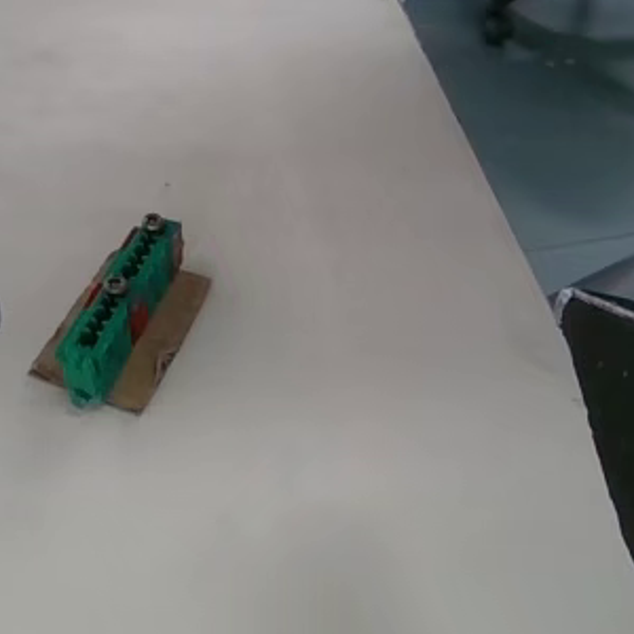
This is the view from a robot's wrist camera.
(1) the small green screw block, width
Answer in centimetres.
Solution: 1.5 centimetres
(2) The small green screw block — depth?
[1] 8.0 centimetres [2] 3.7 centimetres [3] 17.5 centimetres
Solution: 3
